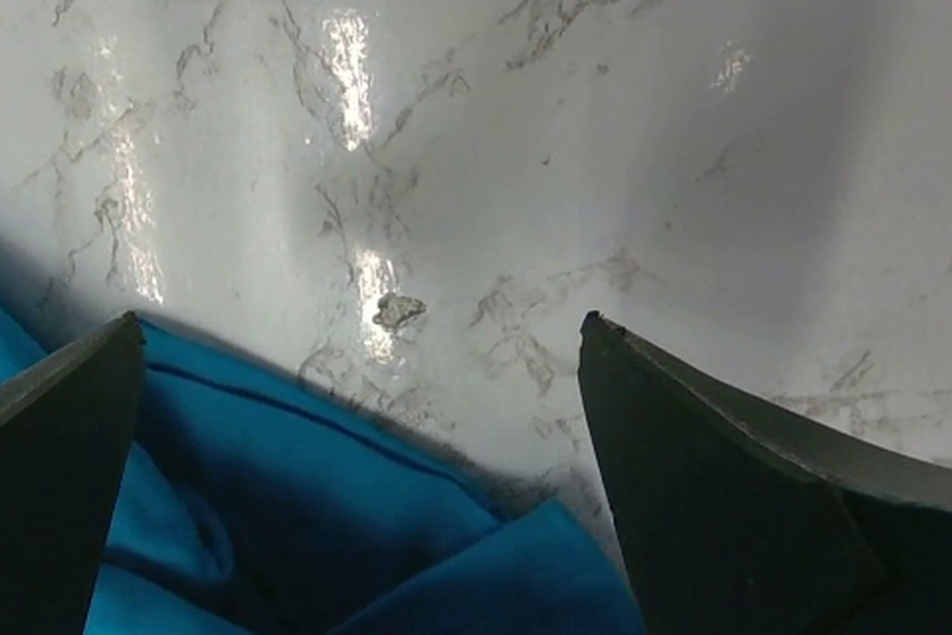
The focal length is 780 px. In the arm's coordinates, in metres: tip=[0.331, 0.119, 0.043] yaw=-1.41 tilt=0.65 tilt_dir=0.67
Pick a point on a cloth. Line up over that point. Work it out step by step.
Cloth: pixel (299, 556)
Where the gripper would land: (405, 284)
Error right in the picture: about -0.023 m
Error up in the picture: about -0.070 m
Picture right, in the arm's axes = (cos(yaw), sin(yaw)) = (cos(-1.41), sin(-1.41)) = (0.160, -0.987)
Picture up, in the arm's axes = (-sin(yaw), cos(yaw)) = (0.987, 0.160)
Move = error right * picture right + error up * picture up = -0.023 * (0.160, -0.987) + (-0.070) * (0.987, 0.160) = (-0.073, 0.012) m
Target = tip + move = (0.331, 0.119) + (-0.073, 0.012) = (0.258, 0.131) m
Distance to move = sqrt((-0.073)^2 + 0.012^2) = 0.074 m
Lined up before the move (within 0.02 m)? 0.074 >= 0.02, so no
